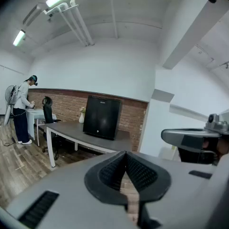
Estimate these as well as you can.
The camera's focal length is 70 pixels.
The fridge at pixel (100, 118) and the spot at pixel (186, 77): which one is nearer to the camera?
Should be the fridge at pixel (100, 118).
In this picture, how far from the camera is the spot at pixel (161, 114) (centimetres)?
120 centimetres from the camera.
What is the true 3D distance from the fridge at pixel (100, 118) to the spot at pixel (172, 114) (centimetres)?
Around 147 centimetres, point to point.
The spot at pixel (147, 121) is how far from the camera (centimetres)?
125 centimetres.
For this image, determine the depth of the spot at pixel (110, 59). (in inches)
Approximately 57 inches.
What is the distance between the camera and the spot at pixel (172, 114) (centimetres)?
I'd estimate 124 centimetres.
